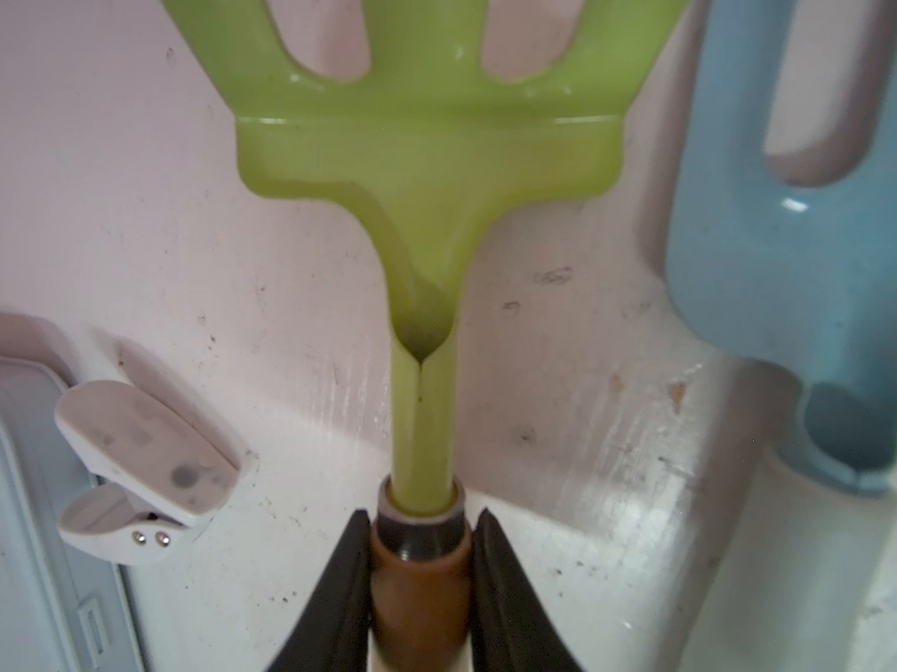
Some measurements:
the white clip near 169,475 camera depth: 0.12 metres
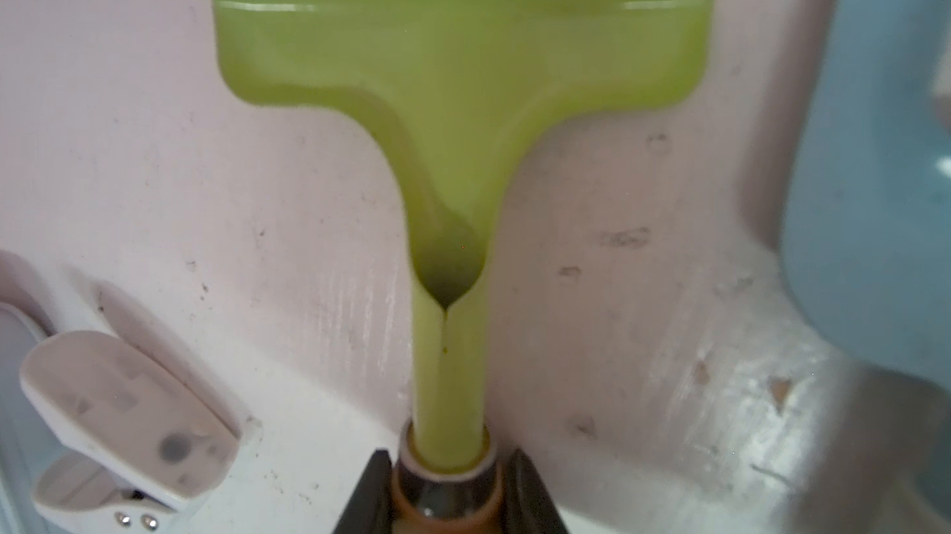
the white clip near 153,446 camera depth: 0.11 metres
